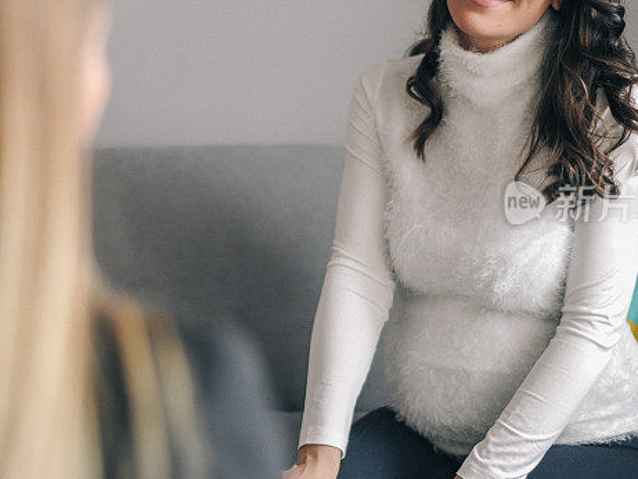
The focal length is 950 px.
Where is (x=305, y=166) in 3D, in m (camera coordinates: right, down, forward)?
(-0.03, -0.14, 1.86)

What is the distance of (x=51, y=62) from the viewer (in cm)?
45

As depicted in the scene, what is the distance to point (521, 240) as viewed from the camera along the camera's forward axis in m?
1.33

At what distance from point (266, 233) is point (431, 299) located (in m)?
0.48

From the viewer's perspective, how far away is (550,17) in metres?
1.37

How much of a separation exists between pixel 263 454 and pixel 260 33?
162 centimetres

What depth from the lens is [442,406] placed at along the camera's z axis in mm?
1363

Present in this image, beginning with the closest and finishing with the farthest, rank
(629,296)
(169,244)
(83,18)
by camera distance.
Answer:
(83,18), (629,296), (169,244)

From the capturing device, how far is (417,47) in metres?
1.51

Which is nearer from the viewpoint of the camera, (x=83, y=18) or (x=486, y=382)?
(x=83, y=18)

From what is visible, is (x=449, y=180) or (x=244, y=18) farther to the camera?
(x=244, y=18)

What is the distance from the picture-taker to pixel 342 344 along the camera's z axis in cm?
141

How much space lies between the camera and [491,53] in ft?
4.41

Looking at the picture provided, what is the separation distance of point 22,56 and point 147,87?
5.28ft

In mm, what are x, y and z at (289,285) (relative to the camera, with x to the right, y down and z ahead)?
(-55, 87, 1795)

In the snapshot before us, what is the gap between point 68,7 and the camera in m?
0.45

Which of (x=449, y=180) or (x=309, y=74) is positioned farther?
(x=309, y=74)

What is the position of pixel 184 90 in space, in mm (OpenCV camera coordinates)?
(-290, -322, 2023)

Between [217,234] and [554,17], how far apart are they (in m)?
0.73

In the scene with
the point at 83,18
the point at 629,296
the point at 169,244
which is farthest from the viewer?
the point at 169,244

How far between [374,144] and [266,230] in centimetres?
41

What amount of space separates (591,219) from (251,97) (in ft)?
3.08

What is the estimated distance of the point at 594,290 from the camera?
51.1 inches
